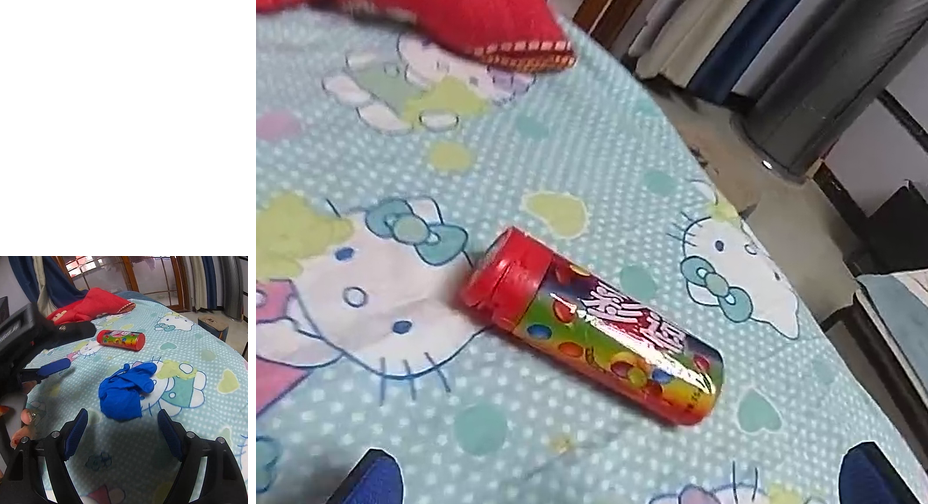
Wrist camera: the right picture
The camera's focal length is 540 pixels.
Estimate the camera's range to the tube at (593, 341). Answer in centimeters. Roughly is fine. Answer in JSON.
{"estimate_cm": 18}

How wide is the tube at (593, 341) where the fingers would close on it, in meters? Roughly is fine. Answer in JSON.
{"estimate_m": 0.03}

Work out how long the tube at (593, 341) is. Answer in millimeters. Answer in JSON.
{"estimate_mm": 97}

